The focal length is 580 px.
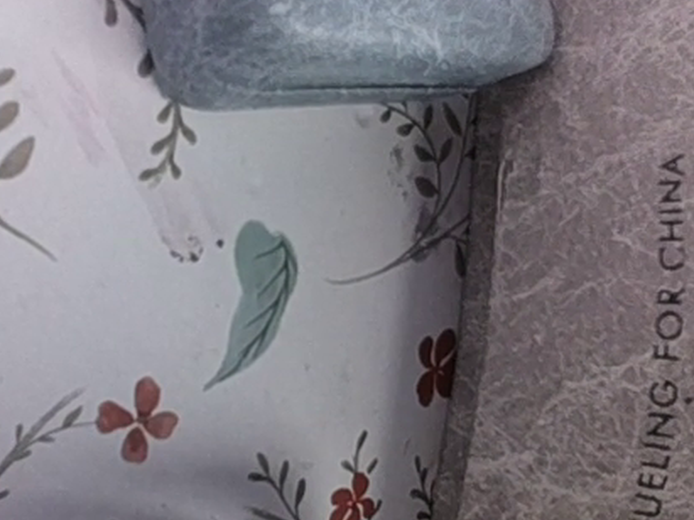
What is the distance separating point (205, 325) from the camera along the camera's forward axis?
0.09m

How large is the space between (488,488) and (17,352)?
0.08 meters

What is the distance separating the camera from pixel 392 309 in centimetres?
11.5

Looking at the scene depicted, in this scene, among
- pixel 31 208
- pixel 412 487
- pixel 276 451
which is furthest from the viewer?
pixel 412 487

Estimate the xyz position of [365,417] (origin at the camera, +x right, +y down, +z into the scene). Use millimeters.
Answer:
(4, 31, 110)

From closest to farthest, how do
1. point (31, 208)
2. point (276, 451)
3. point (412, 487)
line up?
point (31, 208), point (276, 451), point (412, 487)

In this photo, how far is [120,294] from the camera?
79 millimetres

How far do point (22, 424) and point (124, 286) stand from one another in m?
0.03

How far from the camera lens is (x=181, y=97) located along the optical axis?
0.264ft

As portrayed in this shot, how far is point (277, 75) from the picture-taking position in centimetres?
6.9

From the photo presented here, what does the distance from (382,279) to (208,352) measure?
4.0 cm

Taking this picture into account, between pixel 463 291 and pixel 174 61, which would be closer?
pixel 174 61

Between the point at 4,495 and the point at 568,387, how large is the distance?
0.291 ft

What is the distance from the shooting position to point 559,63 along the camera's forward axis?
3.84 inches

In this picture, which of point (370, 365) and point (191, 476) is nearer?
point (191, 476)

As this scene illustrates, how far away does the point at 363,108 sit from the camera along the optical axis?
0.11 meters

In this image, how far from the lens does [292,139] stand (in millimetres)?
100

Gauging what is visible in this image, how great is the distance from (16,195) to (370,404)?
0.247 feet

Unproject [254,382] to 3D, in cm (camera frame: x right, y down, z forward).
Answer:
(-1.5, 2.1, 9.4)

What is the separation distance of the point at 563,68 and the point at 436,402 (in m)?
0.07

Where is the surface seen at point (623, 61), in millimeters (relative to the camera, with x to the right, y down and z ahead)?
(48, -35, 89)

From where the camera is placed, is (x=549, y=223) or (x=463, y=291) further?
(x=463, y=291)

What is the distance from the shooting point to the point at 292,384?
99mm
